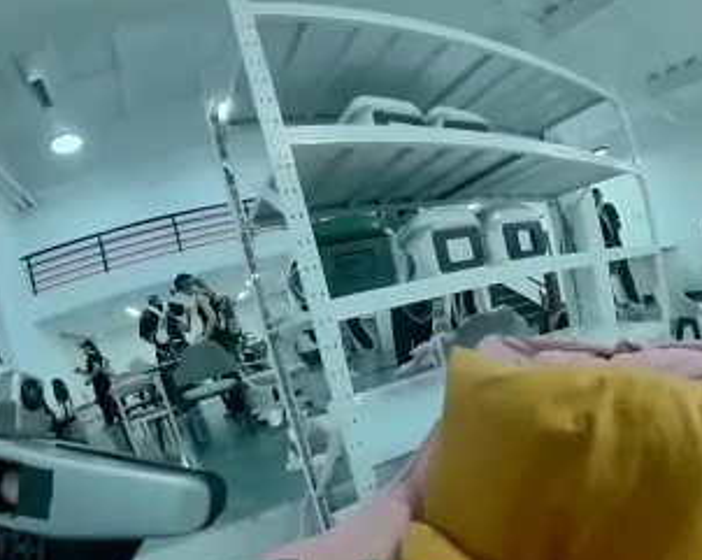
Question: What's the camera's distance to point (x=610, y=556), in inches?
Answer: 9.8 inches

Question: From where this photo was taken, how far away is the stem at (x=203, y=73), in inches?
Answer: I can't answer that: there isn't a stem in the photo.

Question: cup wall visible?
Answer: no

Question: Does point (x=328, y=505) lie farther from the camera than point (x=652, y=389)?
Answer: yes

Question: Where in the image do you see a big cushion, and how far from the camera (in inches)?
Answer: (x=596, y=486), 11.7 inches

